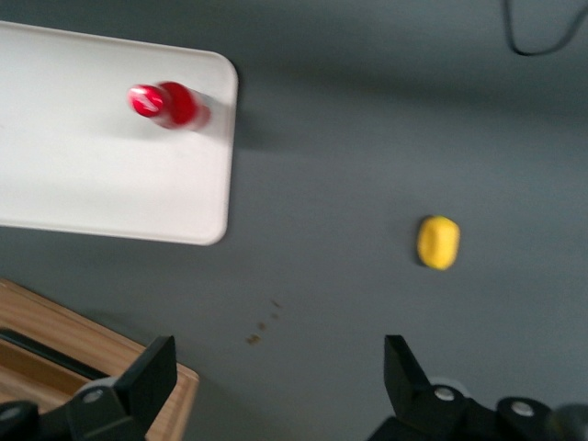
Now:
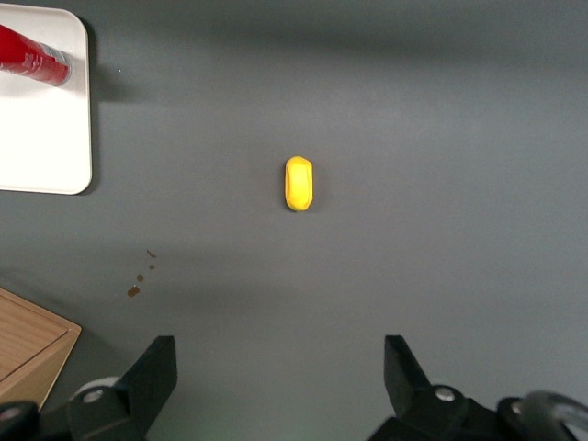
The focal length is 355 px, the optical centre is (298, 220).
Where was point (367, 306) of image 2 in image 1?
[481, 358]
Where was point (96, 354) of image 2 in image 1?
[208, 398]
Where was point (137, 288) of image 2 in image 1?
[257, 336]
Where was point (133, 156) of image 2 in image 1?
[269, 207]
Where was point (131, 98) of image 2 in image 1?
[274, 147]
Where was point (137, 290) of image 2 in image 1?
[257, 338]
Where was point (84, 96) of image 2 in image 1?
[227, 142]
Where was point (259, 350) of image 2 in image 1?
[372, 397]
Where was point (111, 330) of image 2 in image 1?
[227, 376]
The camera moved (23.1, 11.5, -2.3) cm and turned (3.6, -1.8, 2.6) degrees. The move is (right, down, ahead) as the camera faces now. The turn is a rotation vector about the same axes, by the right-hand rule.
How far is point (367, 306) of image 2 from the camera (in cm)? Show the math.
Same point in image 1: (481, 358)
Lens distortion: small
With the camera's turn undone = (481, 358) rotated by (-3.6, 1.8, -2.6) degrees = (507, 378)
Shift in x = 507 - 367 = 140 px
Pixels from centre = 507 - 298 = 209 px
Depth = (focal length × move right - pixels from centre × move ahead) / shift = (355 × 23.1 - 209 × (-2.3)) / 140 = (8200.5 - (-480.7)) / 140 = 8681.2 / 140 = 62.0 cm
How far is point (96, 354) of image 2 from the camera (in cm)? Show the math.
Same point in image 1: (208, 398)
Lens distortion: small
With the camera's turn undone = (208, 398) rotated by (-3.6, 1.8, -2.6) degrees = (226, 429)
Shift in x = 226 - 96 = 130 px
Pixels from centre = 226 - 298 = -72 px
Depth = (focal length × move right - pixels from centre × move ahead) / shift = (355 × 23.1 - (-72) × (-2.3)) / 130 = (8200.5 - 165.6) / 130 = 8034.9 / 130 = 61.8 cm
